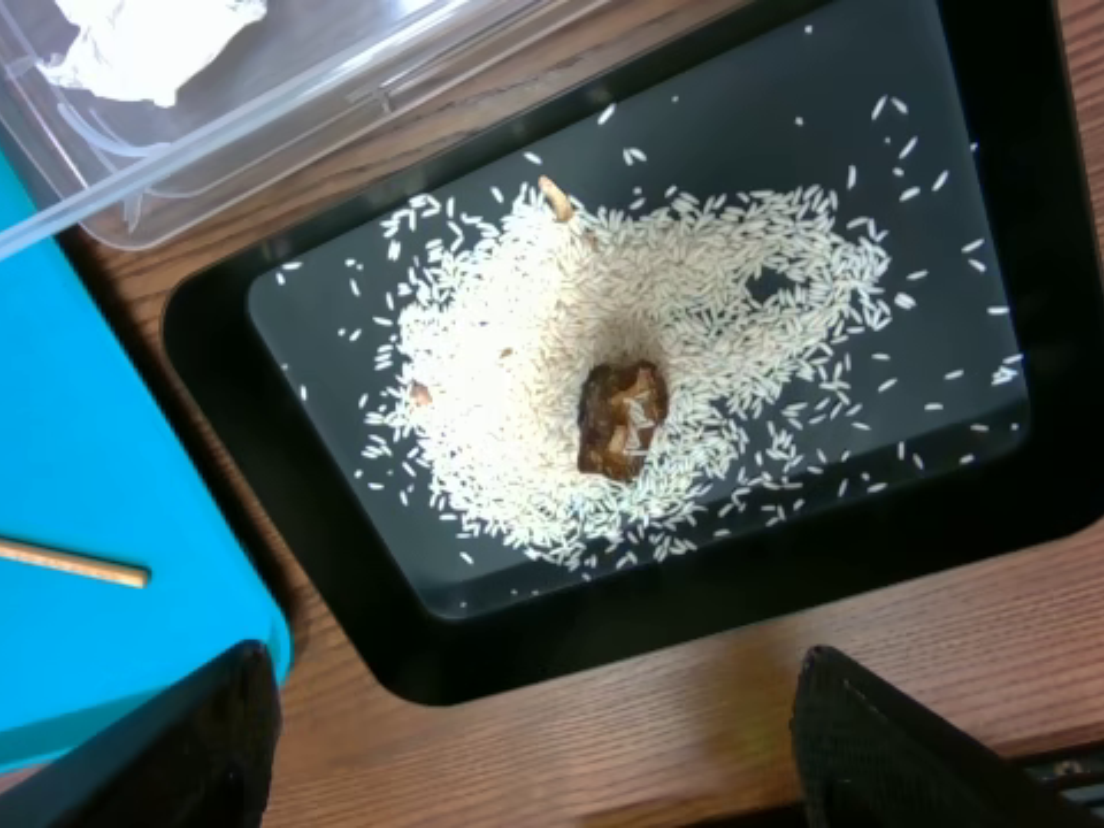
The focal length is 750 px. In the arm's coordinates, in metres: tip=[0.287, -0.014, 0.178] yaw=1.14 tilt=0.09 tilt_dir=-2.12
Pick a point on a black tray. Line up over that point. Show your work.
Black tray: pixel (463, 631)
Going straight down, the gripper lands at: (581, 300)
Offset right in the image ~ -0.046 m
Offset up in the image ~ -0.148 m
Image right, in the arm's axes = (cos(yaw), sin(yaw)) = (cos(1.14), sin(1.14)) = (0.418, 0.909)
Image up, in the arm's axes = (-sin(yaw), cos(yaw)) = (-0.909, 0.418)
Move = offset right * image right + offset up * image up = -0.046 * (0.418, 0.909) + (-0.148) * (-0.909, 0.418) = (0.115, -0.104) m
Goal = tip + move = (0.287, -0.014) + (0.115, -0.104) = (0.402, -0.118) m
Distance to move = sqrt(0.115**2 + (-0.104)**2) = 0.155 m
Already lined up (within 0.02 m)? 0.155 >= 0.02, so no
